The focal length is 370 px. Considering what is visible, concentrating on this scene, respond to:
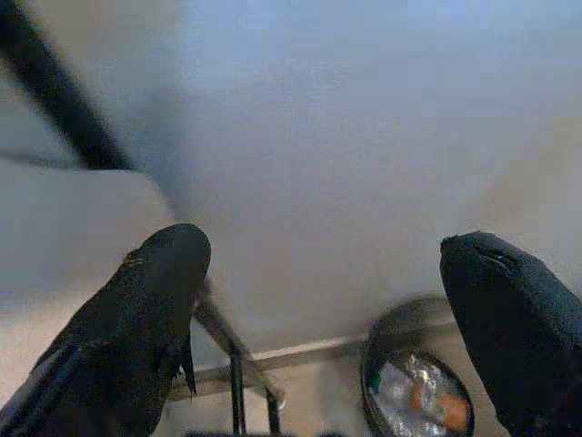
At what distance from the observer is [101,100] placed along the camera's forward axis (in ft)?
0.76

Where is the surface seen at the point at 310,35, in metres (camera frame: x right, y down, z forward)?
(0.010, -0.112, 0.225)

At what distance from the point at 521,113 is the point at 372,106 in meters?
0.14

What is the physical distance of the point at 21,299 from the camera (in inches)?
7.14

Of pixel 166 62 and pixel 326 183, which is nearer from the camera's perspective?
pixel 166 62

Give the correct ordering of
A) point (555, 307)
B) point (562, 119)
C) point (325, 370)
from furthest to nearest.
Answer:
point (325, 370) → point (562, 119) → point (555, 307)

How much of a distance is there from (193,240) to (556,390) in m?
0.08

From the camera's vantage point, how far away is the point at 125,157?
270 millimetres

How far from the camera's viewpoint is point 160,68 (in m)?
0.22

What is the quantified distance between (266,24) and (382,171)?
0.594ft

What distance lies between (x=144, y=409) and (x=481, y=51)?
0.954 ft

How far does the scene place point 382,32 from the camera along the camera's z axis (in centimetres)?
23.2

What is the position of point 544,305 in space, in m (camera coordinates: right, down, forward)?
(0.044, 0.015, 0.065)

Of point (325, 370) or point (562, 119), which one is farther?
point (325, 370)

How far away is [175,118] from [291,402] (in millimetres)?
681

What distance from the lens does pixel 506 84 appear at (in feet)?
0.94

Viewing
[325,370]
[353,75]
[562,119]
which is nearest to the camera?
[353,75]

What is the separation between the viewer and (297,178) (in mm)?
334

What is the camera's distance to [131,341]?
0.06 metres

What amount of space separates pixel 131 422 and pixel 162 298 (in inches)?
0.88

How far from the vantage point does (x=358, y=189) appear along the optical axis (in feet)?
1.20

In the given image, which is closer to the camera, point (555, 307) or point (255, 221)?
point (555, 307)

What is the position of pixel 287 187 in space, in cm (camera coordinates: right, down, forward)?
(-0.6, -2.9, 34.1)
